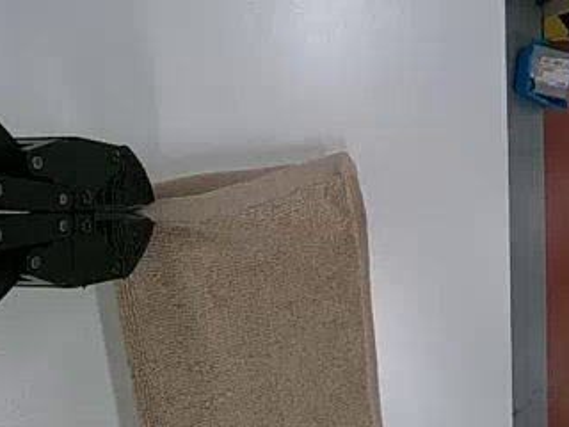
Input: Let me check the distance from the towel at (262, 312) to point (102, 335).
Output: 95 mm
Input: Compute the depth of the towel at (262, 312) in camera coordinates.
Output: 250 mm
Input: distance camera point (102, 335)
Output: 211 mm
